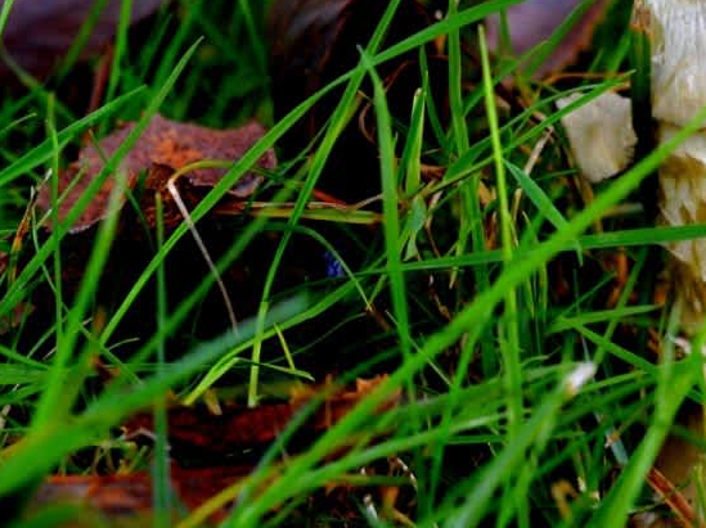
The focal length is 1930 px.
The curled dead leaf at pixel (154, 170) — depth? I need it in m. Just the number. 0.250
